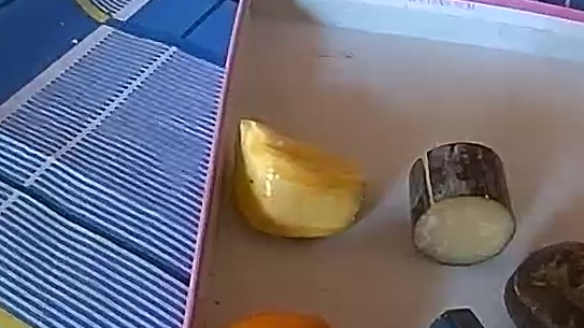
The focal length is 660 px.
If you listed the objects in the order a Hebrew reader scans a line, which comes first, the dark round fruit near (575, 311) or the yellow fruit wedge? Answer: the dark round fruit
Were the wrist camera rolled upside down about its lens axis, would the dark round fruit near (575, 311) show up to the left or right of the yellow fruit wedge? Answer: left
Scanning this photo from bottom to top, which do you reach first, the dark round fruit near (575, 311) or the yellow fruit wedge? Answer: the dark round fruit
